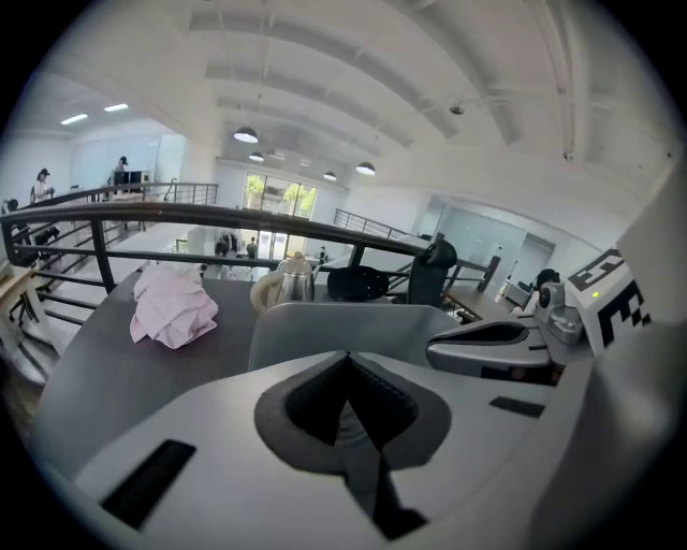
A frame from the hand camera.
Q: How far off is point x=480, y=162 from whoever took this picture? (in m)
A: Approximately 2.51 m.
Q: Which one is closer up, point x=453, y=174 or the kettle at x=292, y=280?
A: The kettle at x=292, y=280.
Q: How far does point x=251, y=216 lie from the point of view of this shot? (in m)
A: Approximately 0.60 m.
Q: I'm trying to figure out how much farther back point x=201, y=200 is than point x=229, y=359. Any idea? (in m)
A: Approximately 3.95 m.
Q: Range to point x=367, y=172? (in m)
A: Approximately 3.97 m.
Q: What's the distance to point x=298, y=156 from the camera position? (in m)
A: Approximately 5.11 m.
